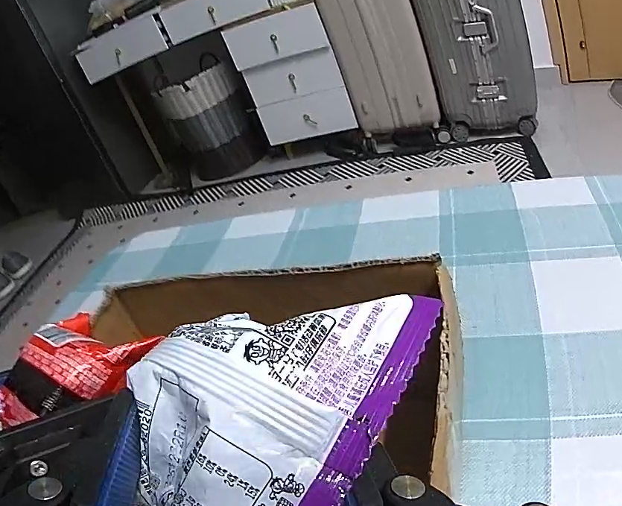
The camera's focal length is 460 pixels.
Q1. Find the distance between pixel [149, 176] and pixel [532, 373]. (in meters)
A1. From pixel [149, 176] to pixel [532, 373] it is 2.378 m.

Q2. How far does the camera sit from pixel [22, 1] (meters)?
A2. Pixel [22, 1] appears at a camera distance of 1.613 m.

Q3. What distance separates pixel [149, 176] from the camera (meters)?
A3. By my estimate, pixel [149, 176] is 2.362 m from the camera.

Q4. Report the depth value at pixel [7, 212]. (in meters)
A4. Pixel [7, 212] is at a depth of 2.565 m.

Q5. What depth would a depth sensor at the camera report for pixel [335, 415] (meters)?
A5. The camera is separated from pixel [335, 415] by 0.083 m.

